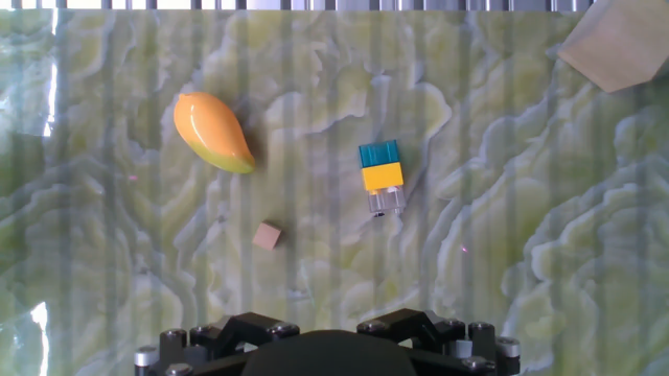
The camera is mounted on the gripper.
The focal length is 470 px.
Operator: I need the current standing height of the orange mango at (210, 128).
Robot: Its top is 34 mm up.
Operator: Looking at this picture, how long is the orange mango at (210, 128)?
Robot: It comes to about 86 mm.
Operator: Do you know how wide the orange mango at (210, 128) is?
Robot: Best guess: 45 mm.
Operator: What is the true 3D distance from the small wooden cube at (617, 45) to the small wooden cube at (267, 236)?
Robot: Estimated: 318 mm.
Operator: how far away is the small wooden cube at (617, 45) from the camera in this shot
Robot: 366 mm, roughly.
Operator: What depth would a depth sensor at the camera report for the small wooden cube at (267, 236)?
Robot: The camera is 405 mm from the small wooden cube at (267, 236).
